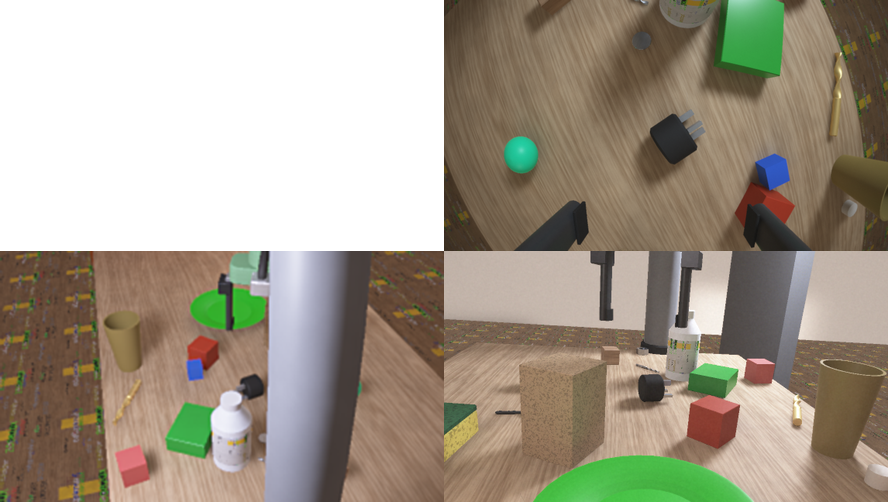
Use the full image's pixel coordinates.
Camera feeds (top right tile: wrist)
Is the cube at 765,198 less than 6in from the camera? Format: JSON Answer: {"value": false}
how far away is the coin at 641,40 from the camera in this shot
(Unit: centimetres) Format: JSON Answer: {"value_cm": 22.6}
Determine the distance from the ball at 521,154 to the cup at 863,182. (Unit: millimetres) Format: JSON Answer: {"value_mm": 390}
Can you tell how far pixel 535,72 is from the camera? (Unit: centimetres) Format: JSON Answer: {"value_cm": 22.7}
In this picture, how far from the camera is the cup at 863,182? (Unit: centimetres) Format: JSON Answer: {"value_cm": 18.2}
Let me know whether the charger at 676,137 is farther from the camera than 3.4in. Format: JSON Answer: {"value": true}
